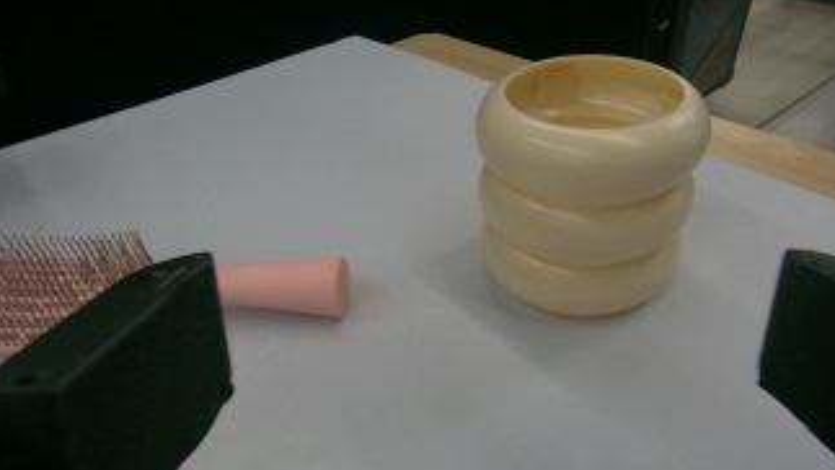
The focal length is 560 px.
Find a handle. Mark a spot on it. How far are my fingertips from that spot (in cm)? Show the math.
Where the fingertips would meet: at (498, 316), depth ≈ 11.2 cm
Handle: at (301, 287), depth ≈ 27.4 cm
Ahead = object depth - fingertip depth = 27.4 - 11.2 = 16.2 cm
Right of the fingertips ≈ -8.3 cm
Down from the fingertips ≈ -0.4 cm
Total distance = sqrt(ahead^2 + right^2 + down^2) = sqrt(16.2^2 + (-8.3)^2 + (-0.4)^2) = 18.2 cm
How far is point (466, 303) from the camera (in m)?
0.295
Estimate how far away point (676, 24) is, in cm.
146.2
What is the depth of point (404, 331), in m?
0.282
